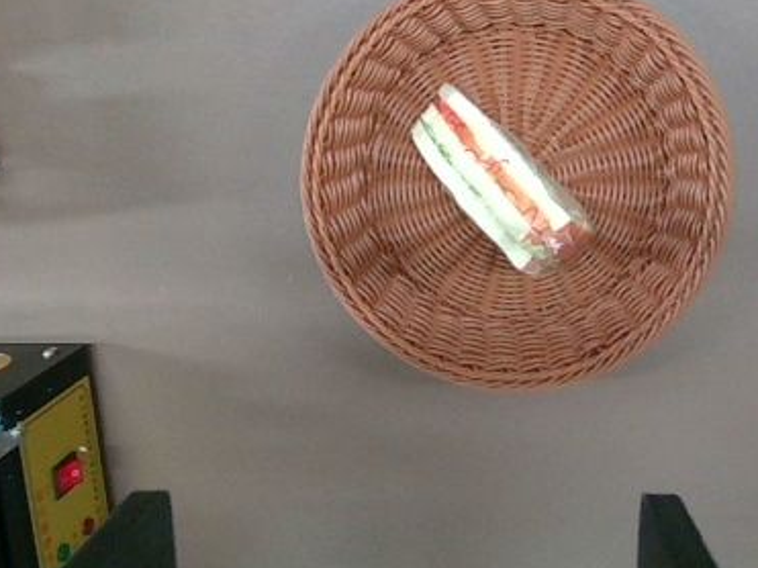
Which direction and how far sideways to align the fingertips with the round reddish-brown wicker basket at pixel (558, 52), in m? No need to be exact. right 0.08
Teleop check — nudging the hand 0.2 m forward, would it still be short of the round reddish-brown wicker basket? yes
how far is the round reddish-brown wicker basket off the gripper line vertically in the hand cam
In m, please. No need to be exact. up 0.13
